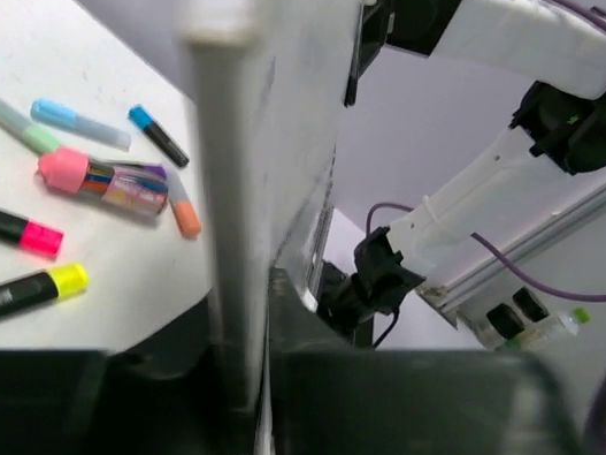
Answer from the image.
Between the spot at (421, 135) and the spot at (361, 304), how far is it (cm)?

Straight line: 35.1 centimetres.

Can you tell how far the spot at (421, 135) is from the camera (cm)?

80.3 centimetres, roughly.

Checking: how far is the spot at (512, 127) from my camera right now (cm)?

48.3 centimetres, roughly.

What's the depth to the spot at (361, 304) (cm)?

Its depth is about 61.1 centimetres.

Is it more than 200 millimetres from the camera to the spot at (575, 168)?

Yes

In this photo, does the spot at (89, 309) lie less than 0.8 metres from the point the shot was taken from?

Yes

